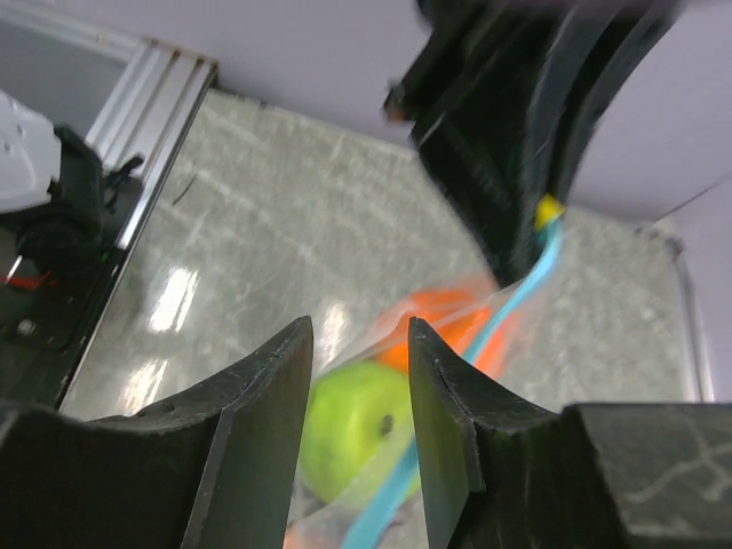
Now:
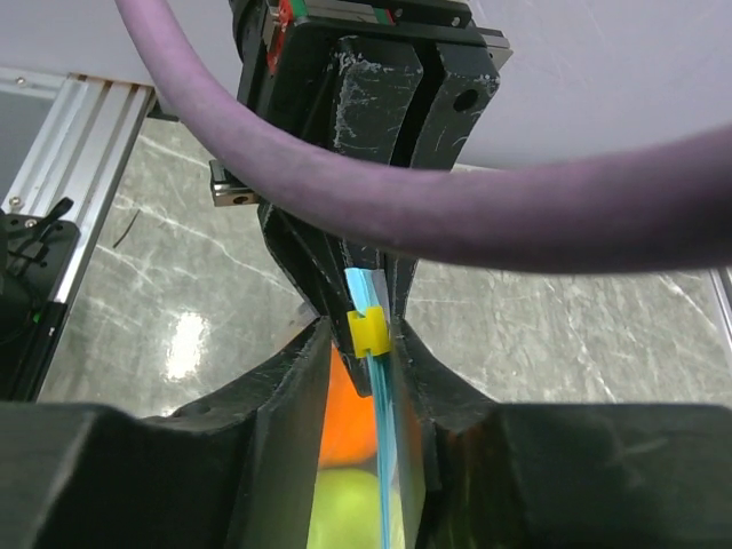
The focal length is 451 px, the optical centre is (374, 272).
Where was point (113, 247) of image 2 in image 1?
[172, 204]
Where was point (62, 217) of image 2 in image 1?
[131, 172]
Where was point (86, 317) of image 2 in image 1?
[144, 263]
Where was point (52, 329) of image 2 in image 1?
[114, 271]
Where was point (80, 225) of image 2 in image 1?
[144, 181]
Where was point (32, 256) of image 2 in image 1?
[106, 201]
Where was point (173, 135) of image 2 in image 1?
[231, 109]
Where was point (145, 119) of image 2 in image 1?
[208, 91]
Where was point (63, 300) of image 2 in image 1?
[124, 246]
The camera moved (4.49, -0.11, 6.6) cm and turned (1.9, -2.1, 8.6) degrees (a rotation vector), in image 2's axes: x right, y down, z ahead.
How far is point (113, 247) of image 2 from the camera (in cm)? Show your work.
Same point in image 1: (172, 204)
Lens distortion: small
Corrected for the turn = (172, 204) rotated by (-1.9, 2.1, -8.6) degrees = (186, 249)
Parallax in x = 186 - 113 = 73 px
Pixels from centre = 186 - 374 = -188 px
Depth = (focal length × move right - pixels from centre × move ahead) / parallax = (451 × 4.49 - (-188) × 6.6) / 73 = (2024.99 - (-1240.8)) / 73 = 3265.79 / 73 = 44.7 cm
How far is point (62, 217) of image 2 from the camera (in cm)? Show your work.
Same point in image 1: (131, 172)
Lens distortion: small
Corrected for the turn = (131, 172) rotated by (-1.9, 2.1, -8.6) degrees = (142, 224)
Parallax in x = 142 - 62 = 80 px
Pixels from centre = 142 - 374 = -232 px
Depth = (focal length × move right - pixels from centre × move ahead) / parallax = (451 × 4.49 - (-232) × 6.6) / 80 = (2024.99 - (-1531.2)) / 80 = 3556.19 / 80 = 44.5 cm
